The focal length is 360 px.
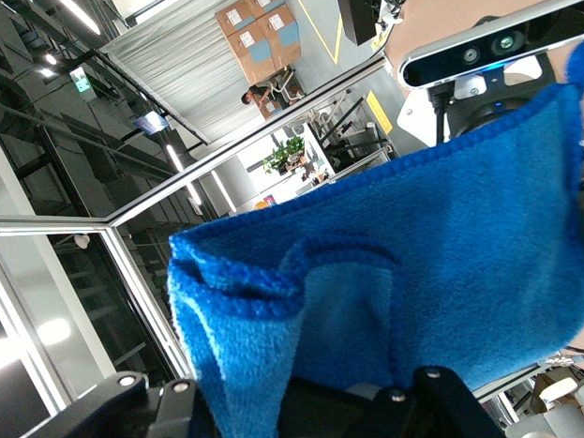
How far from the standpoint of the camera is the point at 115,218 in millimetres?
1239

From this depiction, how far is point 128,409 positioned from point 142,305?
1291 millimetres

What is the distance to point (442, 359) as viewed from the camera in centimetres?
13.7

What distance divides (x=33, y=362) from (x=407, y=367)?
88.1cm

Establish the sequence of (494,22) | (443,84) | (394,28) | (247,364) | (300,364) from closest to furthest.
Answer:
(247,364) → (300,364) → (494,22) → (443,84) → (394,28)

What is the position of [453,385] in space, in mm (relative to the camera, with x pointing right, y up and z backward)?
(43, -44, -95)

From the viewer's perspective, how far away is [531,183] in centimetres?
13.6

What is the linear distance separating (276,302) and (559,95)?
0.435 ft

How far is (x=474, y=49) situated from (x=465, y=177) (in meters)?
0.106

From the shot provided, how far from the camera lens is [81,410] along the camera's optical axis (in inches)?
3.50

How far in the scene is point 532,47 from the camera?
0.198 metres

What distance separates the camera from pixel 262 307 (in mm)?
84

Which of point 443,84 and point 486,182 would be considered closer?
point 486,182

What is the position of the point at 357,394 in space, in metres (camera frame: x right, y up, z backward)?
(0.019, -0.052, -0.106)

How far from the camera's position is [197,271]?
9.6 centimetres

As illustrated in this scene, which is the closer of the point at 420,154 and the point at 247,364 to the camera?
the point at 247,364

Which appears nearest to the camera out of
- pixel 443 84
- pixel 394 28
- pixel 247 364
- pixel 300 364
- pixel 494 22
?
pixel 247 364

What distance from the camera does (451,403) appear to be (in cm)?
8.7

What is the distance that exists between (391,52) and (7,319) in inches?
50.44

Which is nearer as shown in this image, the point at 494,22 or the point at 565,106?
the point at 565,106

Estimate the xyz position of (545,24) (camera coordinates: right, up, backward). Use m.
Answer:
(0.135, 0.104, -0.194)

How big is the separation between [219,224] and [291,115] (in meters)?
1.166

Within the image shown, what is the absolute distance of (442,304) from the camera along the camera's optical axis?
0.136m
